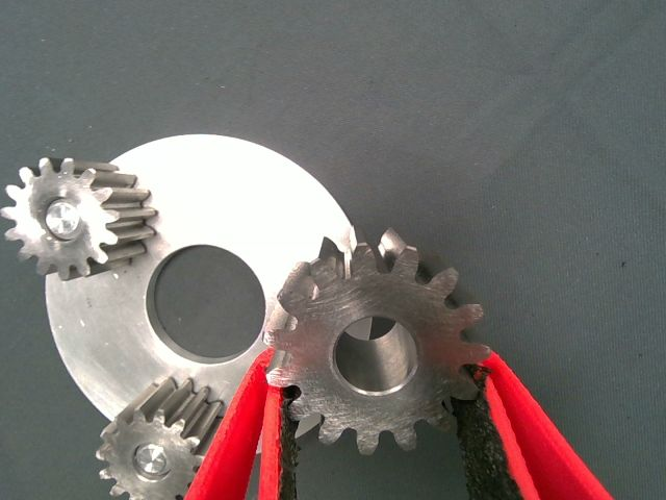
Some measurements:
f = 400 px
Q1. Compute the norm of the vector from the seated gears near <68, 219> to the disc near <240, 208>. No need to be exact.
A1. 2 inches

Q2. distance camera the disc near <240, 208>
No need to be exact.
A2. 6 inches

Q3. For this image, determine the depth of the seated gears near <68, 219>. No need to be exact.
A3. 5 inches

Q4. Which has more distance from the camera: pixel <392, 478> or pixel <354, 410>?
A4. Pixel <392, 478>

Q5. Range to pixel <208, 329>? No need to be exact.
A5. 7 inches

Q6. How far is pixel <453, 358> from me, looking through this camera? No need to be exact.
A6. 3 inches

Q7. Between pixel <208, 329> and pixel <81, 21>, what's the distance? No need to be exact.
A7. 5 inches

